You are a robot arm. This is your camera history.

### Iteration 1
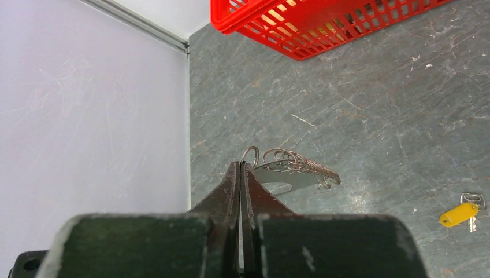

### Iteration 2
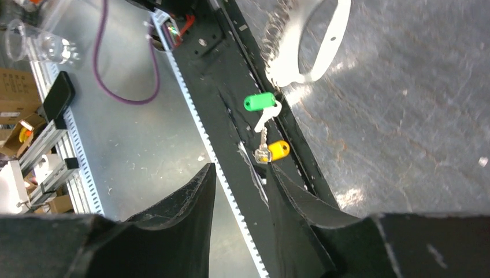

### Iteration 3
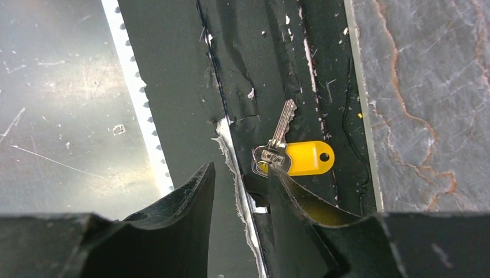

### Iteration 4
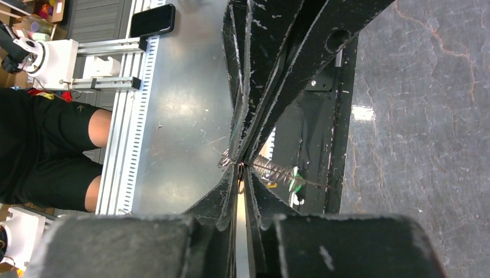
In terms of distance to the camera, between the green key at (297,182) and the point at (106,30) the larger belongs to the point at (106,30).
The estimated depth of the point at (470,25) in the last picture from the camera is 16.3 in.
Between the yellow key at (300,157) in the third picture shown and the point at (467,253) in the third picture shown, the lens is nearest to the point at (467,253) in the third picture shown.
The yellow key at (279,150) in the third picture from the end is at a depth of 13.6 in.
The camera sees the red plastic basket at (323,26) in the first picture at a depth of 16.4 in.
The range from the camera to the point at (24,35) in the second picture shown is 22.1 in.
